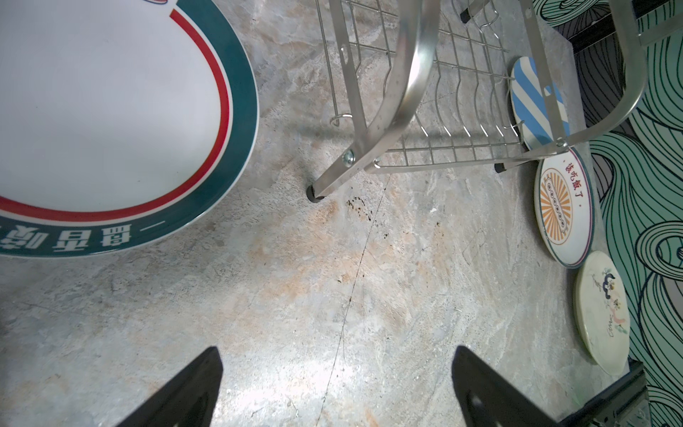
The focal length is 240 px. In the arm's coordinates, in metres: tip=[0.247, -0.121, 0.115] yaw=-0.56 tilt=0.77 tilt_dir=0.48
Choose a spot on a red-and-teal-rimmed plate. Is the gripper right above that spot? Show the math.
Red-and-teal-rimmed plate: pixel (129, 103)
Spot straight below the gripper: (273, 311)
Error right in the picture ~ -0.105 m
Error up in the picture ~ 0.135 m
Picture right, in the arm's axes = (cos(yaw), sin(yaw)) = (cos(-0.56), sin(-0.56)) = (0.847, -0.531)
Picture up, in the arm's axes = (-sin(yaw), cos(yaw)) = (0.531, 0.847)
Move = error right * picture right + error up * picture up = -0.105 * (0.847, -0.531) + 0.135 * (0.531, 0.847) = (-0.017, 0.170) m
New position = tip + move = (0.247, -0.121) + (-0.017, 0.170) = (0.230, 0.049) m
Length of the move = sqrt((-0.017)**2 + 0.170**2) = 0.171 m
Lined up (within 0.02 m)? 0.171 >= 0.02, so no
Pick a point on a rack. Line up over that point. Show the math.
Rack: pixel (413, 59)
Spot straight below the gripper: (273, 311)
Error right in the picture ~ 0.020 m
Error up in the picture ~ 0.108 m
Picture right, in the arm's axes = (cos(yaw), sin(yaw)) = (cos(-0.56), sin(-0.56)) = (0.847, -0.531)
Picture up, in the arm's axes = (-sin(yaw), cos(yaw)) = (0.531, 0.847)
Move = error right * picture right + error up * picture up = 0.020 * (0.847, -0.531) + 0.108 * (0.531, 0.847) = (0.074, 0.081) m
New position = tip + move = (0.247, -0.121) + (0.074, 0.081) = (0.321, -0.040) m
Length of the move = sqrt(0.074**2 + 0.081**2) = 0.110 m
Lined up to begin with (within 0.02 m)? 0.110 >= 0.02, so no
